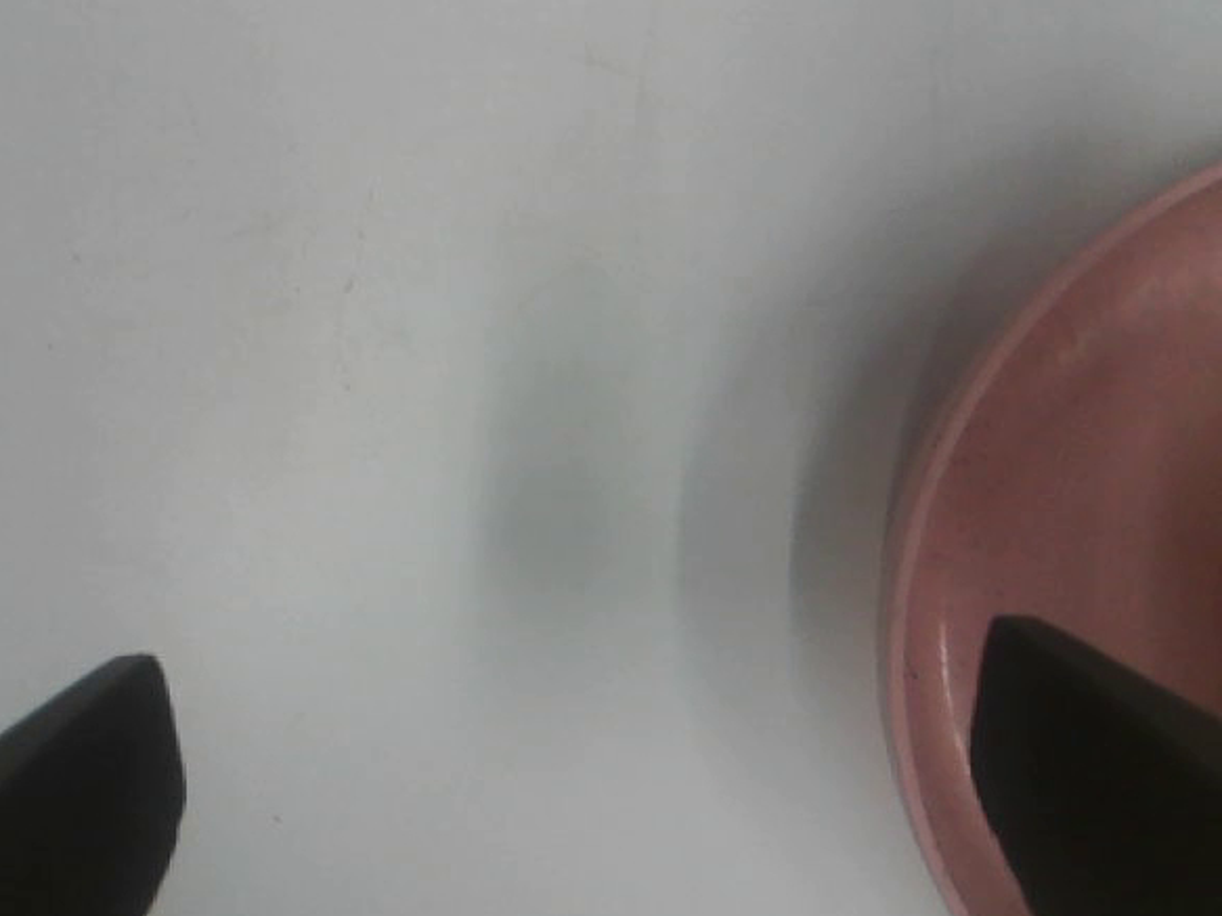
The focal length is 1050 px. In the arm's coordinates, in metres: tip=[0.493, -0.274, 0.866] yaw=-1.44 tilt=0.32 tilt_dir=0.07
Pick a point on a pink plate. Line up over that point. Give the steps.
Pink plate: at (1046, 502)
Spot straight below the gripper: (530, 559)
Error right in the picture ≈ 0.112 m
Error up in the picture ≈ 0.015 m
Picture right, in the arm's axes = (cos(yaw), sin(yaw)) = (cos(-1.44), sin(-1.44)) = (0.130, -0.991)
Picture up, in the arm's axes = (-sin(yaw), cos(yaw)) = (0.991, 0.130)
Move = error right × picture right + error up × picture up = 0.112 × (0.130, -0.991) + 0.015 × (0.991, 0.130) = (0.029, -0.109) m
New position = tip + move = (0.493, -0.274) + (0.029, -0.109) = (0.522, -0.383) m
Distance to move = √(0.029² + (-0.109)²) = 0.113 m
Already lined up (within 0.02 m)? 0.113 ≥ 0.02, so no
